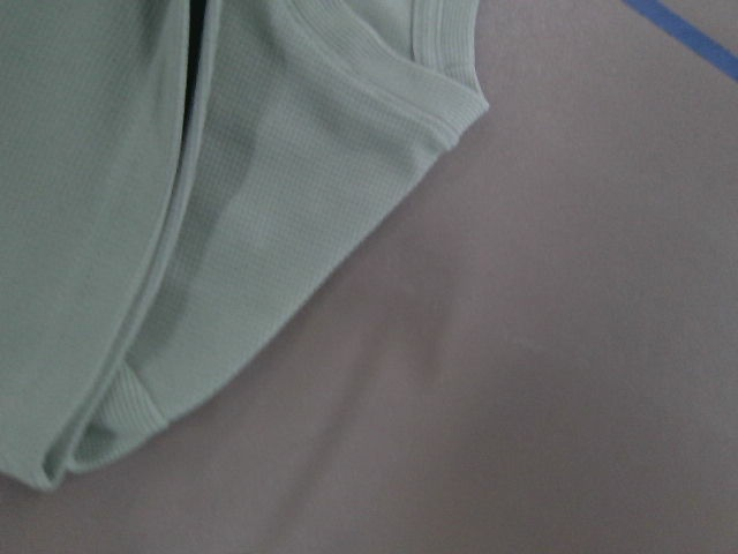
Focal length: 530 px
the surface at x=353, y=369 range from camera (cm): 21.4
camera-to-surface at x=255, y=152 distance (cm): 20.1
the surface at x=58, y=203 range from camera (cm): 18.7
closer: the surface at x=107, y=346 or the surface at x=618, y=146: surface at x=107, y=346
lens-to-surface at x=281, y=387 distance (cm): 20.8
